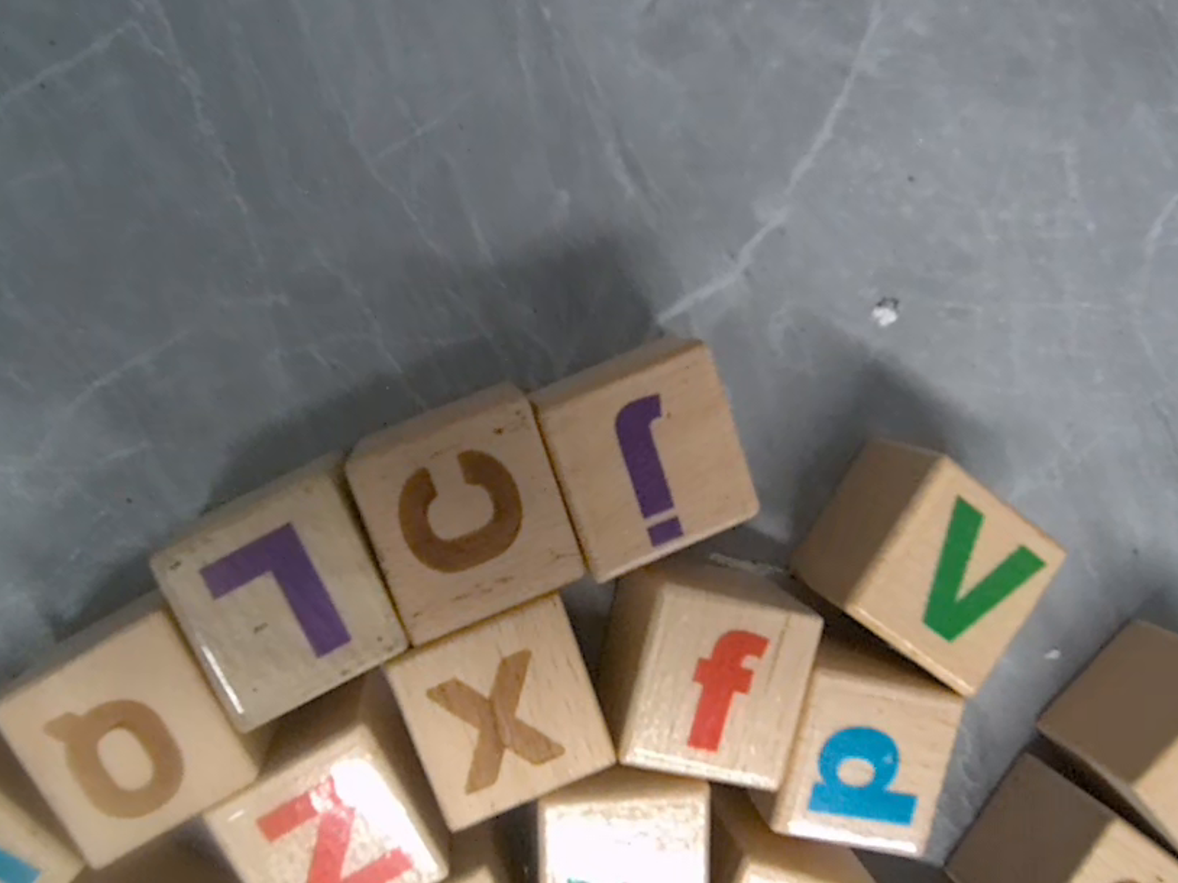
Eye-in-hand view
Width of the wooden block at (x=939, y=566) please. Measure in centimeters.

3.8 cm

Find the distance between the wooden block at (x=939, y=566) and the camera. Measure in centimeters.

16.1 cm

